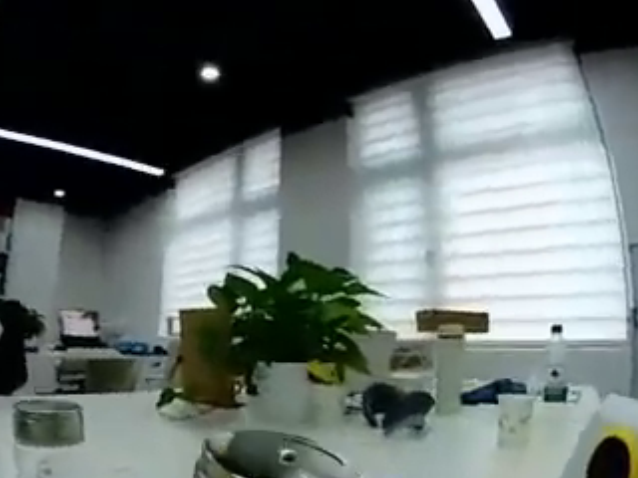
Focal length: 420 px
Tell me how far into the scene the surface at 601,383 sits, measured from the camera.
~1.67 metres

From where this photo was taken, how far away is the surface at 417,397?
~0.73 metres

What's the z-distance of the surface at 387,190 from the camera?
~2.73 metres

